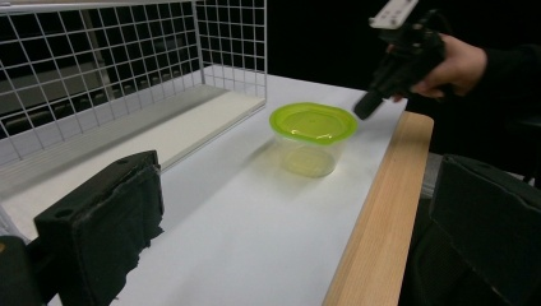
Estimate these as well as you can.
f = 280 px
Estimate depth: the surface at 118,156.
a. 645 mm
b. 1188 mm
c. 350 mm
c.
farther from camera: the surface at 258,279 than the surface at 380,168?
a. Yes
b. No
b.
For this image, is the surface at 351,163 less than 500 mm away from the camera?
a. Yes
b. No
a.
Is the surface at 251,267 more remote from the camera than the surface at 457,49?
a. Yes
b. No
b.
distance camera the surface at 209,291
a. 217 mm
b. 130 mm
a.
